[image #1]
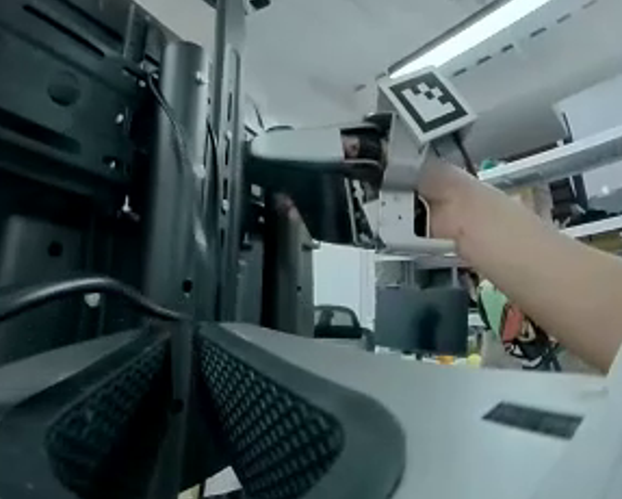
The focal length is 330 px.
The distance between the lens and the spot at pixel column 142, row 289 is 23.4 cm.
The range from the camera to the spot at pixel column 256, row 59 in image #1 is 214.1 cm.
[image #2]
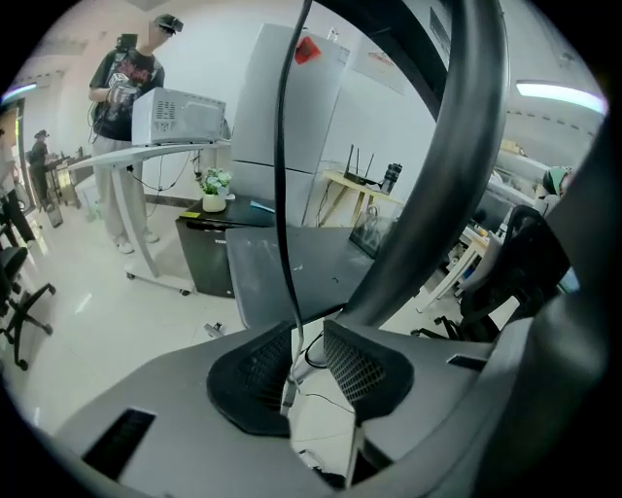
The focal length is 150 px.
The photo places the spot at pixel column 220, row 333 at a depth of 54.5 cm.
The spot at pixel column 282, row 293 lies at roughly 18.9 cm from the camera.
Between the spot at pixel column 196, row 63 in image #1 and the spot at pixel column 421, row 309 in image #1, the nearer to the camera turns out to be the spot at pixel column 196, row 63 in image #1.
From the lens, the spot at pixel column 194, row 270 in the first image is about 25.1 cm away.
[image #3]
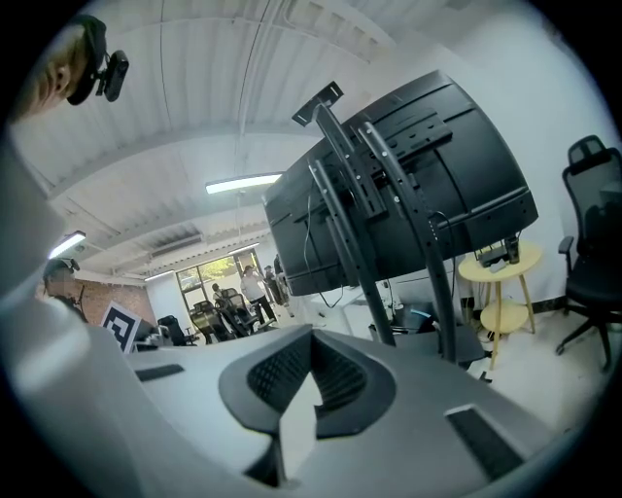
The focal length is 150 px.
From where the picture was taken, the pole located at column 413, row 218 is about 34.6 cm away.
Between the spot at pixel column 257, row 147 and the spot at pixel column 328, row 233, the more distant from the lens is the spot at pixel column 257, row 147.
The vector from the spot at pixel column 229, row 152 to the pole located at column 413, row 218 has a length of 229.0 cm.
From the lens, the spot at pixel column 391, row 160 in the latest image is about 35.2 cm away.
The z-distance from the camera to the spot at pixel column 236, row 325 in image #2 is 69.1 cm.
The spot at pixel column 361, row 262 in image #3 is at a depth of 45.1 cm.
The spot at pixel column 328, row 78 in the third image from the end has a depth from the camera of 282.1 cm.
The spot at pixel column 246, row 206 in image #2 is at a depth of 72.5 cm.
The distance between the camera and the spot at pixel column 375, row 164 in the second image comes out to 120.3 cm.
